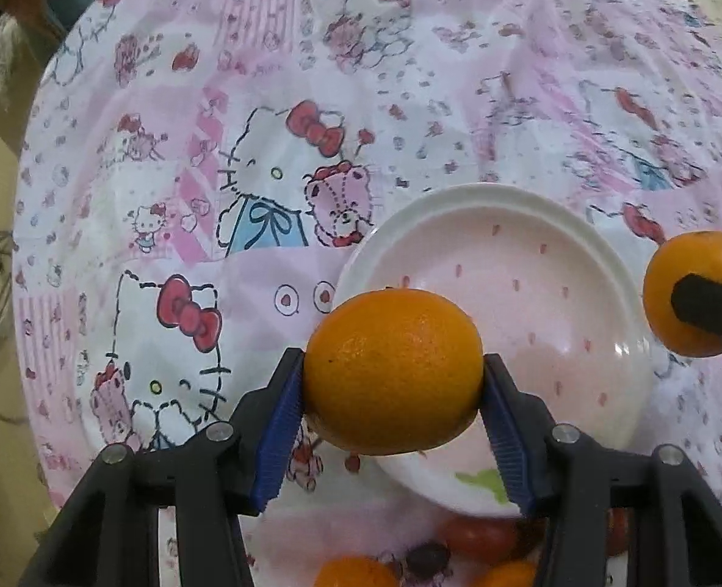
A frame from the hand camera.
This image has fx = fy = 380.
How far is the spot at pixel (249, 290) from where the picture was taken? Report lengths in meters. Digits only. 0.208
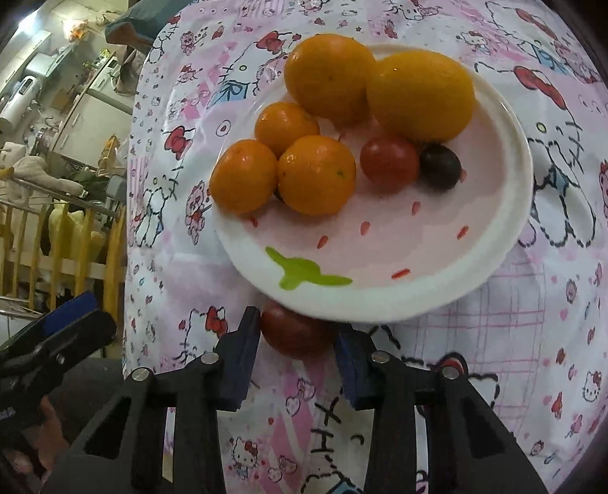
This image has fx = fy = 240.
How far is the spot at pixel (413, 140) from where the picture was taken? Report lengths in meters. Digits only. 0.106
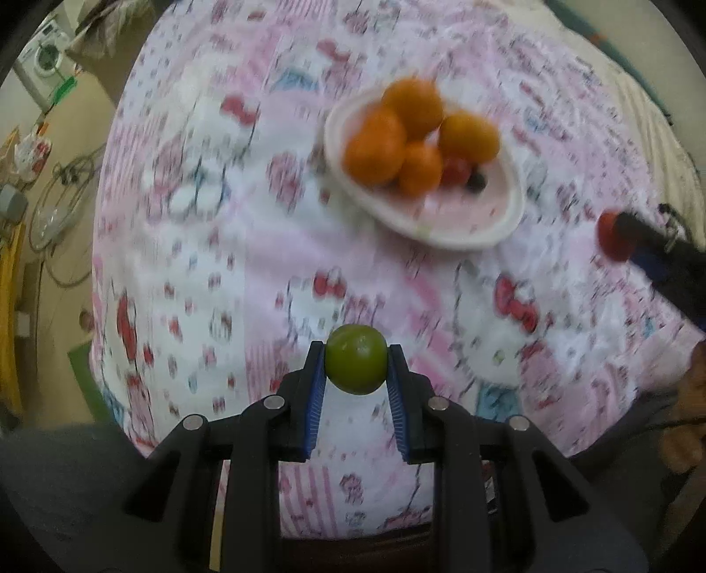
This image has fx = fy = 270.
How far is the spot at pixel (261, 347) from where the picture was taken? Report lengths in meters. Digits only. 0.167
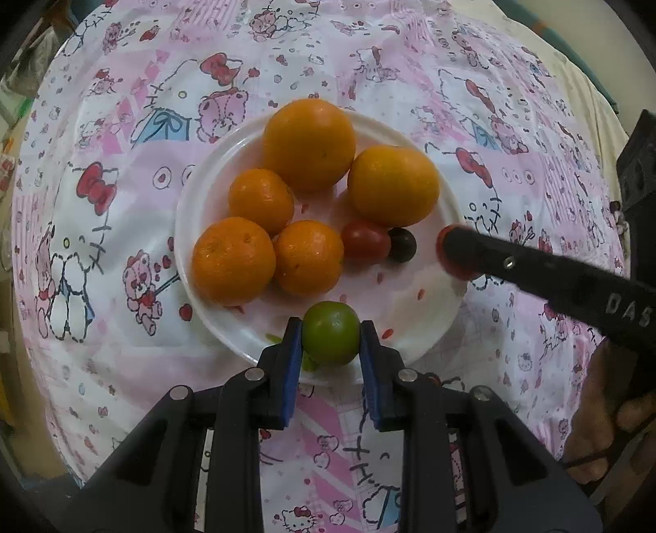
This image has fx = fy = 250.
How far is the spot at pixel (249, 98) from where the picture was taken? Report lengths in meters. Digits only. 0.172
